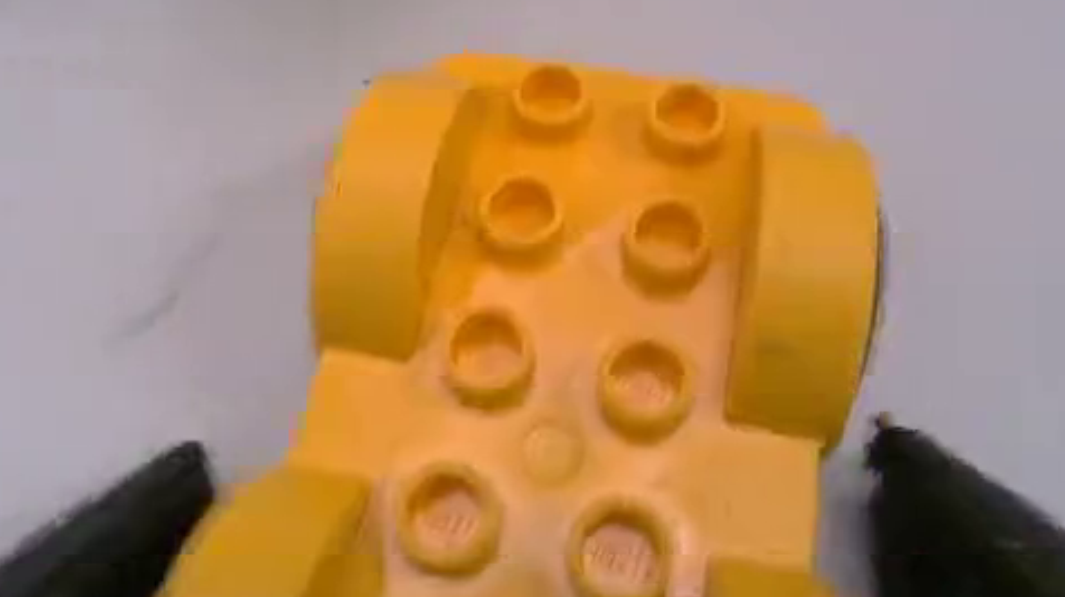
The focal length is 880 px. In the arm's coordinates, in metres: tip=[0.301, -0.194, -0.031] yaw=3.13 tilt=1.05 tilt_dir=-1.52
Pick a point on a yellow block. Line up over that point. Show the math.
Yellow block: at (594, 278)
Going straight down, the gripper lands at: (545, 486)
Offset right in the picture: about 0.007 m
Offset up in the picture: about 0.017 m
Picture right, in the arm's axes = (cos(yaw), sin(yaw)) = (cos(3.13), sin(3.13)) = (-1.000, 0.012)
Picture up, in the arm's axes = (-sin(yaw), cos(yaw)) = (-0.012, -1.000)
Move = offset right * picture right + offset up * picture up = 0.007 * (-1.000, 0.012) + 0.017 * (-0.012, -1.000) = (-0.007, -0.017) m
Goal = tip + move = (0.301, -0.194) + (-0.007, -0.017) = (0.294, -0.211) m
Distance to move = sqrt((-0.007)^2 + (-0.017)^2) = 0.018 m
Already lined up (within 0.02 m)? 0.018 < 0.02, so yes
